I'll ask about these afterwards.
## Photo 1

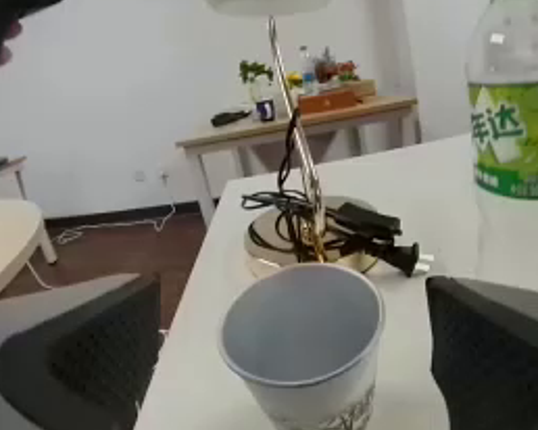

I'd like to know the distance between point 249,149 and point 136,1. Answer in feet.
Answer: 5 ft
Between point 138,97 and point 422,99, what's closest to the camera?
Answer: point 422,99
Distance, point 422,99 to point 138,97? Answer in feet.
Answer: 7 ft
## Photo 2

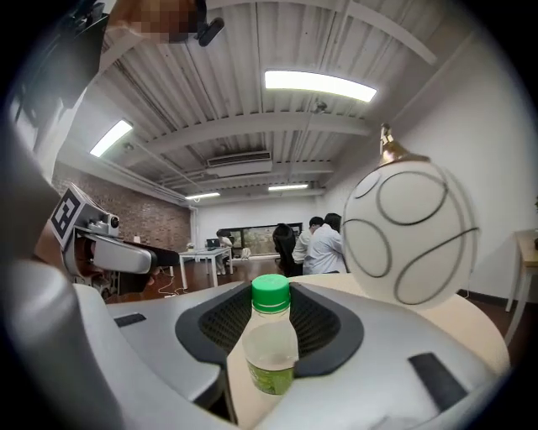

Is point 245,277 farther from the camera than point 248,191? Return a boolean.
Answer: false
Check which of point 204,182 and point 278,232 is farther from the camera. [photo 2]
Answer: point 204,182
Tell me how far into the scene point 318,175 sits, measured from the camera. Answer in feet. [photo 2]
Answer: 15 ft
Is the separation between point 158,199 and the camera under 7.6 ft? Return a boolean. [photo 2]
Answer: false
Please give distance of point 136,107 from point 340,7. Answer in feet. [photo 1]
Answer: 6 ft
